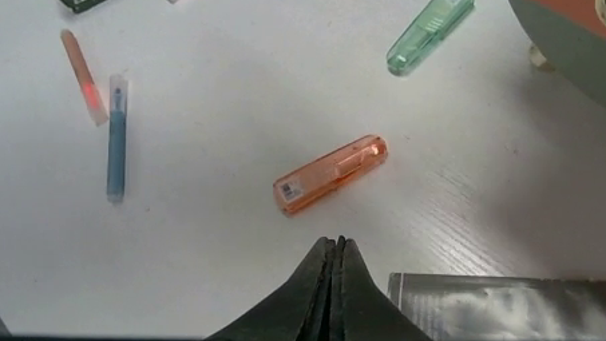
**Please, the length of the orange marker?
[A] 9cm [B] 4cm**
[A]

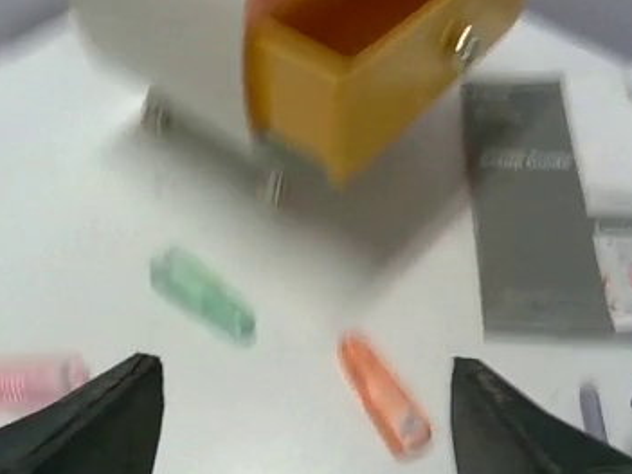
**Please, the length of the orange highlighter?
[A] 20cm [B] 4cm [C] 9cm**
[C]

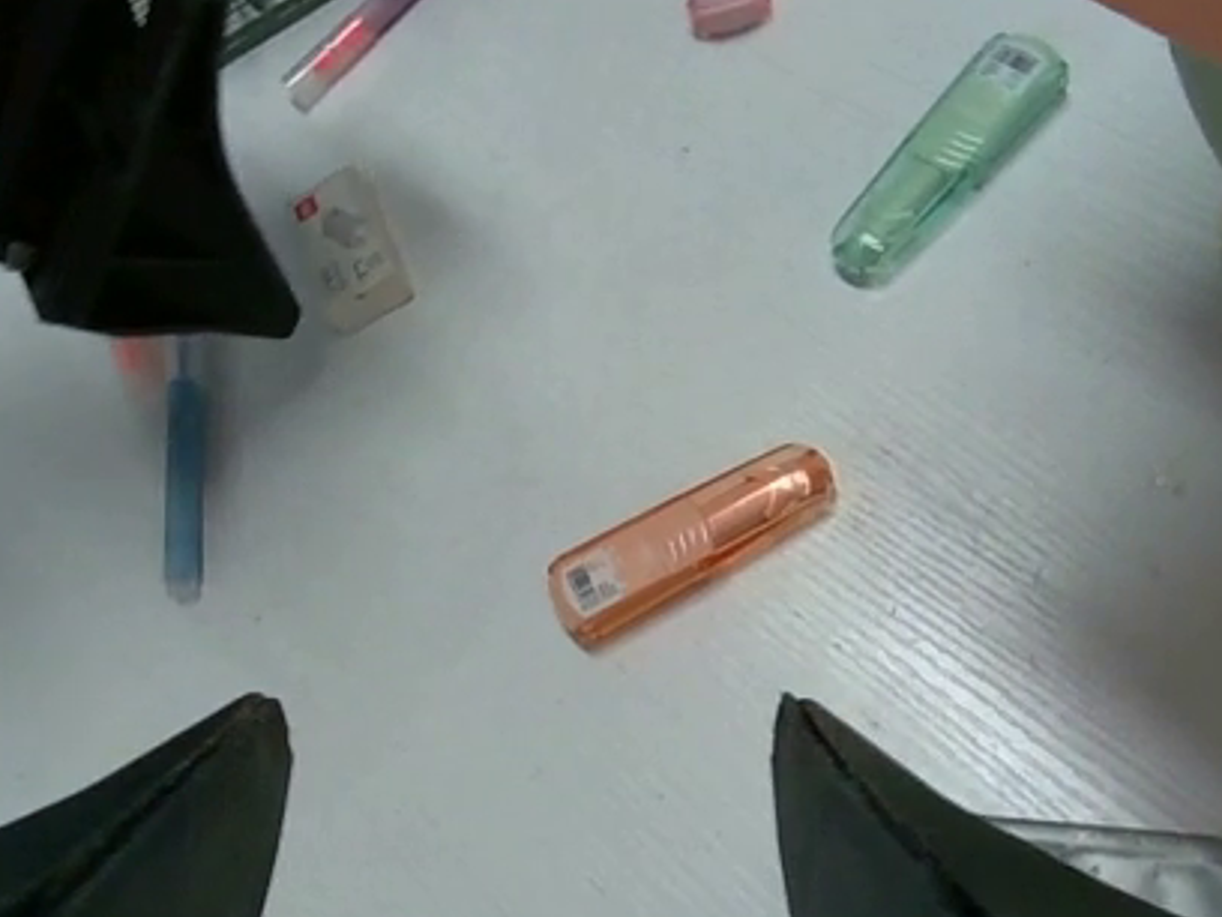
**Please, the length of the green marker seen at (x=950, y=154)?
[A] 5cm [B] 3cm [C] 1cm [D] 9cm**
[D]

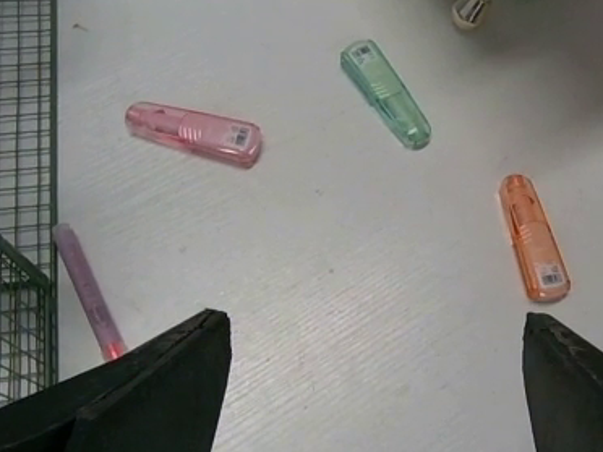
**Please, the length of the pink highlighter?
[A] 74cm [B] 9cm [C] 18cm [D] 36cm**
[B]

